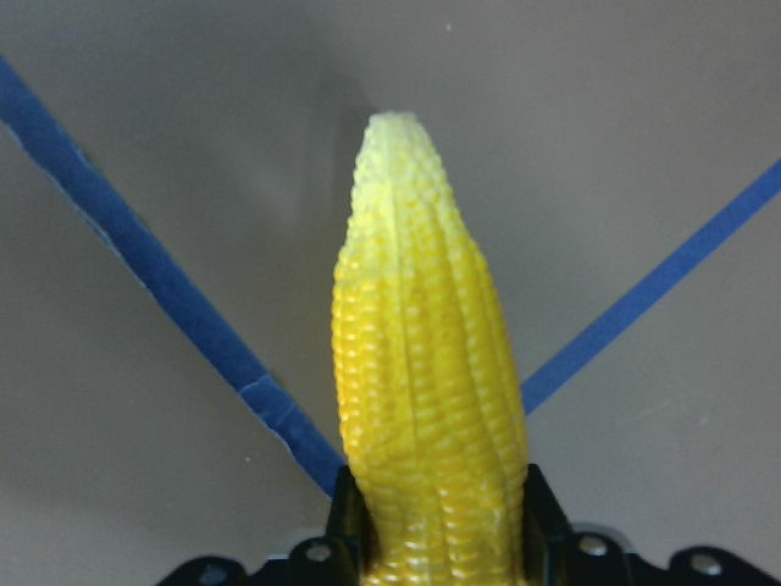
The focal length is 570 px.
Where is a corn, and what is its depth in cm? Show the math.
Pixel: (426, 366)
Endpoints: (333, 360), (509, 344)
Size in the image = √((509 - 333)² + (360 - 344)²) = 177 px
Real size ≈ 4.2 cm
Distance = focal length × real size / size in the image = 570 × 4.2 / 177 = 13.5 cm
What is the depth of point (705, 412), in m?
0.20
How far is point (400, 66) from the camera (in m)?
0.15
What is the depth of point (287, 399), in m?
0.16
